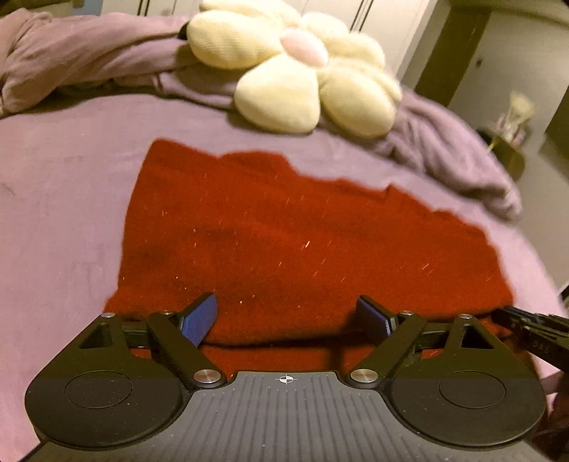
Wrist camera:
Is it the spot at pixel x=387, y=51 or the spot at pixel x=261, y=403 that's closer to the camera? Tell me briefly. -> Should be the spot at pixel x=261, y=403.
Is it the spot at pixel x=178, y=39 or the spot at pixel x=410, y=68 that's closer to the camera? Tell me briefly. -> Should be the spot at pixel x=178, y=39.
Is it the spot at pixel x=346, y=13 or the spot at pixel x=423, y=93 that's closer to the camera? Tell me briefly. -> Should be the spot at pixel x=346, y=13.
Judging from the image, how far is the spot at pixel x=410, y=68 from the spot at pixel x=261, y=403 in feet? Tell me briefly. -> My estimate is 12.4 feet.
